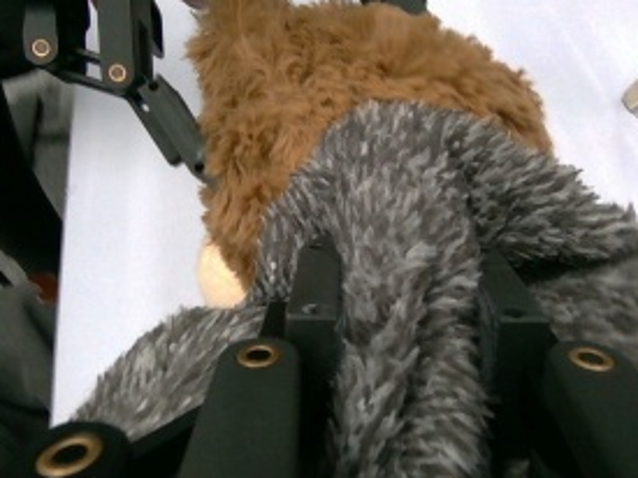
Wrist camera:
depth to the surface at (x=342, y=186) = 10 centimeters.
depth to the surface at (x=353, y=339) = 8 centimeters.
depth to the surface at (x=435, y=182) = 9 centimeters.
depth to the surface at (x=121, y=219) = 28 centimeters.
depth to the surface at (x=365, y=233) = 9 centimeters.
depth to the surface at (x=128, y=291) = 25 centimeters.
the surface at (x=479, y=140) range from camera = 10 centimeters.
3D distance between the surface at (x=342, y=186) and the surface at (x=128, y=291) = 19 centimeters.
